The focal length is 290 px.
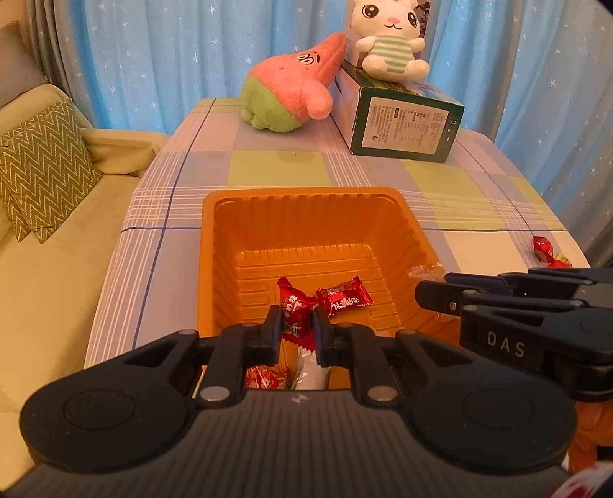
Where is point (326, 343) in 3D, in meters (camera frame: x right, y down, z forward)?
(0.010, 0.036, 0.098)

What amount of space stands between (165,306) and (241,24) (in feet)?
2.478

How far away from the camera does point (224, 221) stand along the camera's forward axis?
0.911ft

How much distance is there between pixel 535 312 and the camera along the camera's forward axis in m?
0.086

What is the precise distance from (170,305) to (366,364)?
0.780ft

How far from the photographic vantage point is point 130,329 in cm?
23.6

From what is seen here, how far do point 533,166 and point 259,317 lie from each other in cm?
98.8

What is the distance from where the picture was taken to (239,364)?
0.074 metres

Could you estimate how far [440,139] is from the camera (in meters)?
0.456

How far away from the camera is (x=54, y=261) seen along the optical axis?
0.636m

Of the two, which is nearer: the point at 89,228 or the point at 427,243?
the point at 427,243

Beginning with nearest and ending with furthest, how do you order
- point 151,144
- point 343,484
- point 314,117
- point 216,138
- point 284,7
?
point 343,484 → point 314,117 → point 216,138 → point 284,7 → point 151,144

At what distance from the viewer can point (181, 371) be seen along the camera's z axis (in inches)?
2.89

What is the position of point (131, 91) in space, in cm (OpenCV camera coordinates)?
(-65.2, -58.5, 85.6)

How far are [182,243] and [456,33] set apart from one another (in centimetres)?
86.1

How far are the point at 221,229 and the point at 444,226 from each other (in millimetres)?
305

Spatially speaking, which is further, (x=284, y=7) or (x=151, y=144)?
(x=151, y=144)

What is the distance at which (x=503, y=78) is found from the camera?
1.729 feet

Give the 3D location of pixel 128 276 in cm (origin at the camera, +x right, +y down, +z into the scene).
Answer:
(-18.9, 3.8, 27.4)

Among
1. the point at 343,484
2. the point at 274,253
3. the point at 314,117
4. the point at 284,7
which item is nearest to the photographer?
the point at 343,484

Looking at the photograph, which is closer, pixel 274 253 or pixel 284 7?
pixel 274 253

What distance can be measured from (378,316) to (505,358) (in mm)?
186

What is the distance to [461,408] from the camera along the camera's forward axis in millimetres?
49
